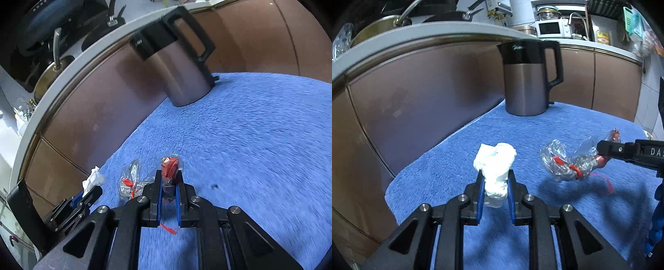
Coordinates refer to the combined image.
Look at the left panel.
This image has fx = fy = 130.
Quick one: the kettle at pixel (182, 68) or the spot at pixel (248, 153), which is farther out from the camera? -> the kettle at pixel (182, 68)
the depth at the spot at pixel (136, 164)? (in inches) -> 6.7 inches
Estimate the real-world distance between the kettle at pixel (182, 68) and the tissue at pixel (93, 179). (in inches) -> 11.7 inches
What's the depth to the wrapper at pixel (133, 182)? (in inches) -> 5.8 inches
how far the wrapper at pixel (133, 182) from the spot at pixel (127, 77)
(in inches) -> 14.7 inches
